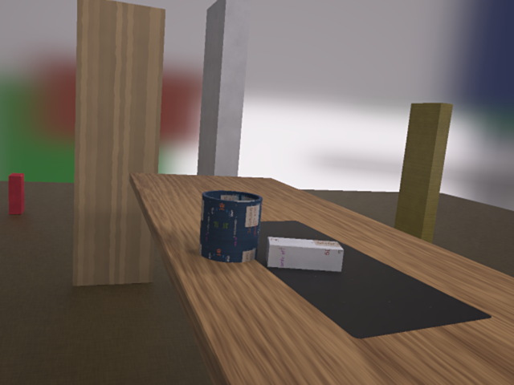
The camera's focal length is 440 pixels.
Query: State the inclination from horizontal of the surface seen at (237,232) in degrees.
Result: Around 89 deg.
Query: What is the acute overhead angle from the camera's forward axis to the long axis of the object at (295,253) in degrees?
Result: Around 87 deg.
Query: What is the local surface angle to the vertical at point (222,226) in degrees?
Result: Around 0 deg.
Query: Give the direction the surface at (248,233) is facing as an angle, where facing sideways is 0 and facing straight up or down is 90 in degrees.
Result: Around 1 deg.
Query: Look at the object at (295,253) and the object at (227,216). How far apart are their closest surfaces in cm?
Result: Around 1.4 centimetres.
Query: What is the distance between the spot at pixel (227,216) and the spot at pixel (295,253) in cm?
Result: Around 11.4 centimetres.
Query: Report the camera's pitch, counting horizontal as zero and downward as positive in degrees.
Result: Around 9 deg.
